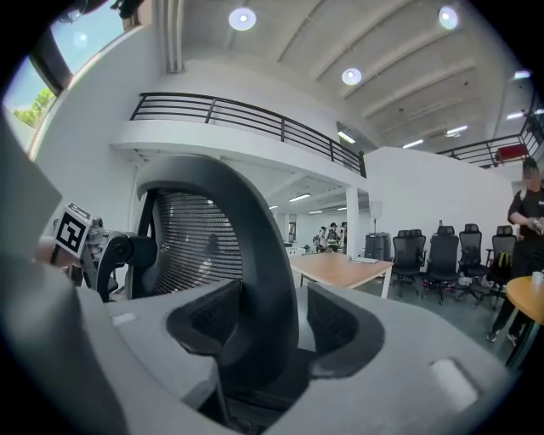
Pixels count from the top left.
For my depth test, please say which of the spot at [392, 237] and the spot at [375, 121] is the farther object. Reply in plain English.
Of the spot at [392, 237] and the spot at [375, 121], the one with the larger depth is the spot at [375, 121].

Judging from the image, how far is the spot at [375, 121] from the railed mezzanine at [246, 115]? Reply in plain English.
The actual distance between the spot at [375, 121] and the railed mezzanine at [246, 115] is close to 6.09 metres.

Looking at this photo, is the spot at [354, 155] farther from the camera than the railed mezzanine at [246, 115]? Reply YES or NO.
YES

